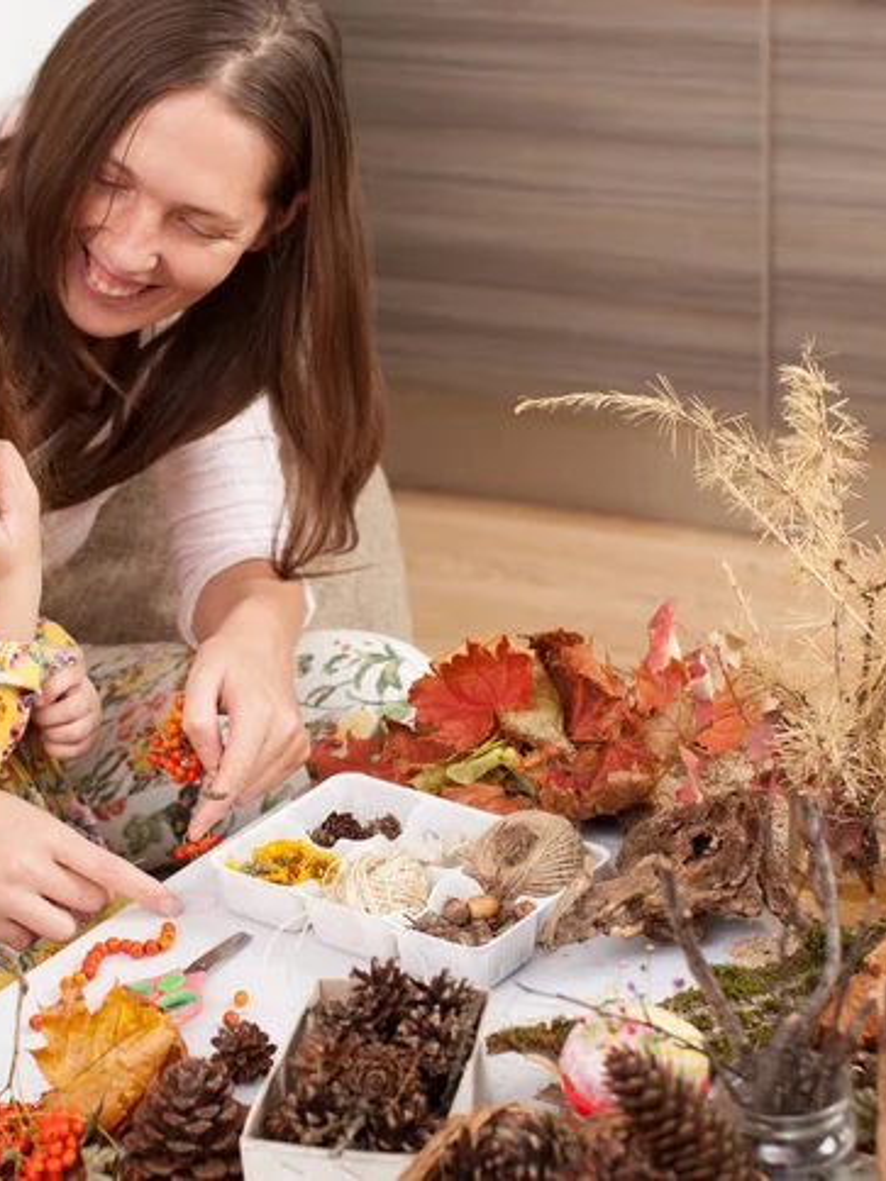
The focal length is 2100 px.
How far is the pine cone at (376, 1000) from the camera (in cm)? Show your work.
Edges: (391, 959), (346, 1030)
Physical size ≈ 4.3 cm
Apparent size = √((391 − 346)² + (1030 − 959)²) = 84 px
Depth = focal length × physical size ÷ apparent size = 2100 × 4.3 ÷ 84 = 107.5 cm
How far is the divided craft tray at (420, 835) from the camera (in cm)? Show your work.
Edges: (219, 847), (537, 945)
Physical size ≈ 21.1 cm
Apparent size = √((537 − 219)² + (945 − 847)²) = 333 px
Depth = focal length × physical size ÷ apparent size = 2100 × 21.1 ÷ 333 = 133.1 cm
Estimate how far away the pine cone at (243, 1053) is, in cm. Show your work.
Edges: (243, 1019), (243, 1086)
Physical size ≈ 3.6 cm
Apparent size = 1086 − 1019 = 67 px
Depth = focal length × physical size ÷ apparent size = 2100 × 3.6 ÷ 67 = 112.8 cm
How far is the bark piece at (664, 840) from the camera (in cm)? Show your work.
Edges: (561, 899), (771, 852)
Physical size ≈ 13.1 cm
Apparent size = √((771 − 561)² + (899 − 852)²) = 215 px
Depth = focal length × physical size ÷ apparent size = 2100 × 13.1 ÷ 215 = 128.0 cm
